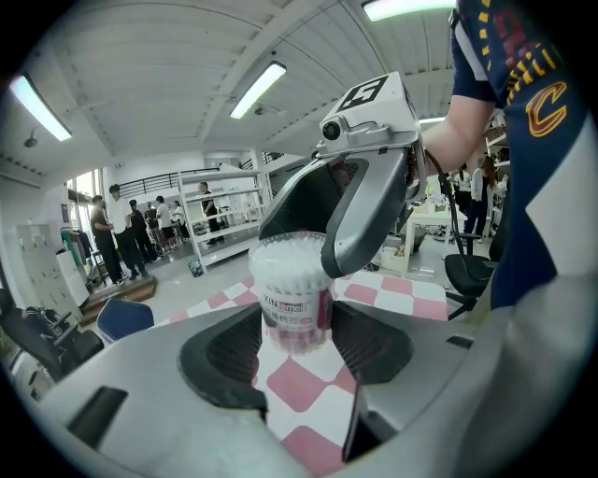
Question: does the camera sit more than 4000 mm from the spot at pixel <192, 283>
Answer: No.

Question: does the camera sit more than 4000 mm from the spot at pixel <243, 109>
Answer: No.

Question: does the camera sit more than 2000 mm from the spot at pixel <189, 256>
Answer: Yes.

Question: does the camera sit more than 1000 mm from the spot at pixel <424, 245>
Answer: Yes.

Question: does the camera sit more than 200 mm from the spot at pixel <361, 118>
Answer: No.

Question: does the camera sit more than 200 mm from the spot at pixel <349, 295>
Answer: Yes.

